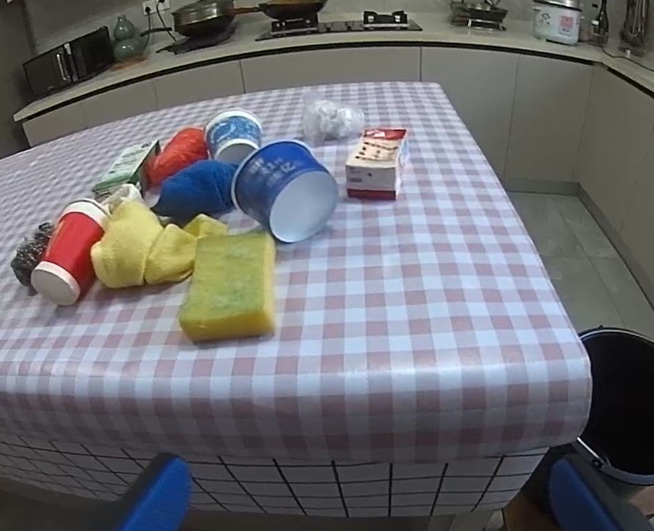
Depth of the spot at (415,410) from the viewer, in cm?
Roughly 25.0 cm
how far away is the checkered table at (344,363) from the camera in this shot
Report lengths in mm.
Roughly 267 mm
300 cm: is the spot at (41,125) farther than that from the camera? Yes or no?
No
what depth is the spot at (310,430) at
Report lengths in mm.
Roughly 260 mm
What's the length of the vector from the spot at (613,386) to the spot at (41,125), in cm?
Roughly 263.2 cm
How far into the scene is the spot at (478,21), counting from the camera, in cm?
Roughly 179.3 cm
